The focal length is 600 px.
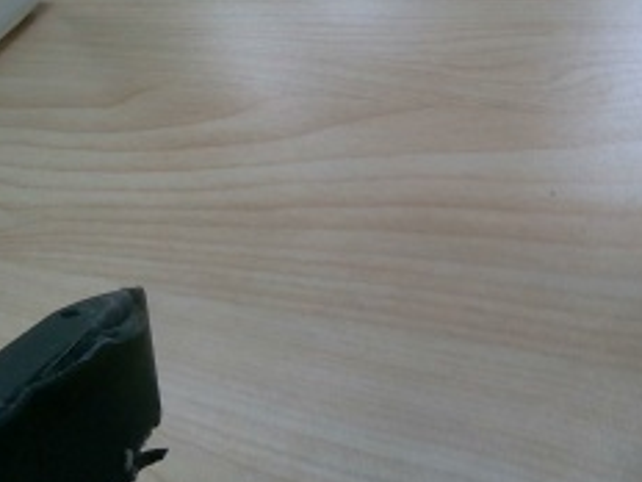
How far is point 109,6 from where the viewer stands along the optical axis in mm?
296

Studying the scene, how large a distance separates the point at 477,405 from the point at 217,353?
0.063 meters

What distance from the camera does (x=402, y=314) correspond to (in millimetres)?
141

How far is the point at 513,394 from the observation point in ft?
0.395

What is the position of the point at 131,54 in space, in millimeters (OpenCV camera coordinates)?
(-75, -75, 260)

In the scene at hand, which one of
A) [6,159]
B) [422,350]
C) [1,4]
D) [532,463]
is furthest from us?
[1,4]

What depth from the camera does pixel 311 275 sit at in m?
0.156

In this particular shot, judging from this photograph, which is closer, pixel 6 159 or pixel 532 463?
pixel 532 463

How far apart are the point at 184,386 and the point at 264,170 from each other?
0.241 ft

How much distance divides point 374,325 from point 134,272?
0.072 meters

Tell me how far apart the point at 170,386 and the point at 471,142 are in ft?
0.349

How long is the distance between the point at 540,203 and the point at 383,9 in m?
0.123

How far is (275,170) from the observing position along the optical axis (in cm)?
18.8

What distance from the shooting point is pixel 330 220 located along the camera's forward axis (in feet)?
0.551

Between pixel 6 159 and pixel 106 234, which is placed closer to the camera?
pixel 106 234

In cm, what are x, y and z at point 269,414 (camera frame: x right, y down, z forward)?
(-1.1, 3.8, 13.2)

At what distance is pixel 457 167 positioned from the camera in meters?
0.170

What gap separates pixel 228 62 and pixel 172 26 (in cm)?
4.6

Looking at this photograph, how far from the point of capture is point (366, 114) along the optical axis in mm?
197

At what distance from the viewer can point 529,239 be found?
0.481 feet

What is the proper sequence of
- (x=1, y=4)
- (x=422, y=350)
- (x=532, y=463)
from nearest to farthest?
(x=532, y=463)
(x=422, y=350)
(x=1, y=4)

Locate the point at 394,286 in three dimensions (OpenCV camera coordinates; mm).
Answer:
(18, 11, 147)

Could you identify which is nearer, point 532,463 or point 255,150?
point 532,463
